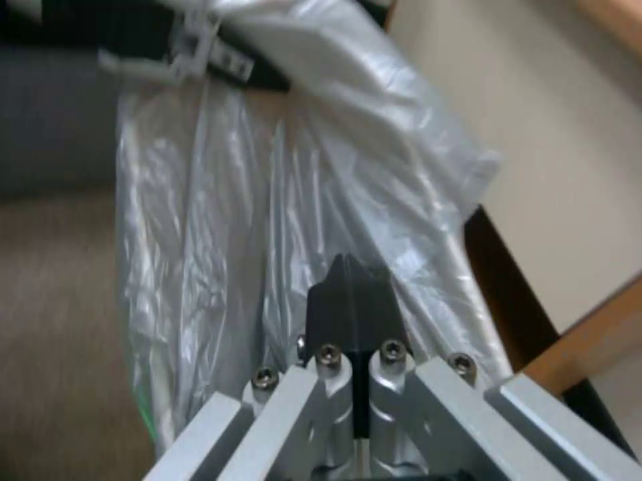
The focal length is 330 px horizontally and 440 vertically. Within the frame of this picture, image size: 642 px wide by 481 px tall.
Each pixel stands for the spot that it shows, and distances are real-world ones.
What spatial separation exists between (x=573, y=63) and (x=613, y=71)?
0.028m

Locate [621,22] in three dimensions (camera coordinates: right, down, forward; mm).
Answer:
(190, -104, 204)

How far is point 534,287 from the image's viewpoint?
29.6 centimetres

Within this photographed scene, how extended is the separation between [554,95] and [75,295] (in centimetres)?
64.3

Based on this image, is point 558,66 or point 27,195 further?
point 27,195

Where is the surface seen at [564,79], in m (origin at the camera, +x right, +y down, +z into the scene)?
(0.192, -0.096, 0.254)

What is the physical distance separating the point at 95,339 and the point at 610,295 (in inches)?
24.11

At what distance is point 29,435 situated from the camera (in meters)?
0.405

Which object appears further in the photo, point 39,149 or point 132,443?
point 39,149

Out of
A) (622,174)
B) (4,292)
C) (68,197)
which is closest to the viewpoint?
(622,174)

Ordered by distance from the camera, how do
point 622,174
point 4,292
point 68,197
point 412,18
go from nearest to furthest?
point 622,174
point 412,18
point 4,292
point 68,197

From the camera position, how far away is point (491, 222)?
13.17 inches

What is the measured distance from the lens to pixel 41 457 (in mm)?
398

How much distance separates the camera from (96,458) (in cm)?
41.3

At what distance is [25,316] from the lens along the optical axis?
471 mm

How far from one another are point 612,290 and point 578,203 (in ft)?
0.178

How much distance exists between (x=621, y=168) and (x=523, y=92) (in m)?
0.091

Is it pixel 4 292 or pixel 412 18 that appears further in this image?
pixel 4 292

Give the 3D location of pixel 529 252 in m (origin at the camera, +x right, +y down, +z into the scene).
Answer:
(0.191, 0.008, 0.297)

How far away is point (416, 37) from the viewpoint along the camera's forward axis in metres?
0.406

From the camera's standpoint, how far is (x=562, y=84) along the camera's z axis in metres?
0.256

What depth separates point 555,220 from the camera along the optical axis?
0.273 m

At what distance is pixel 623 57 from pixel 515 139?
0.087 meters
